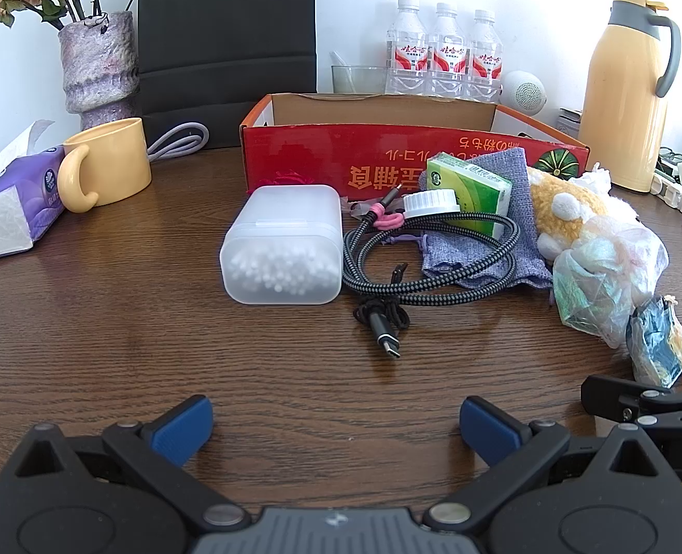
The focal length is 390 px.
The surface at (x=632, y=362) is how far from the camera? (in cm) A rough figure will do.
16 cm
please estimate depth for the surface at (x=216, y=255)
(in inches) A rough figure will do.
10 in
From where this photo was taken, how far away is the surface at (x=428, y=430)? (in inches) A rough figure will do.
6 in
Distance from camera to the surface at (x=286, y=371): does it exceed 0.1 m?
Yes
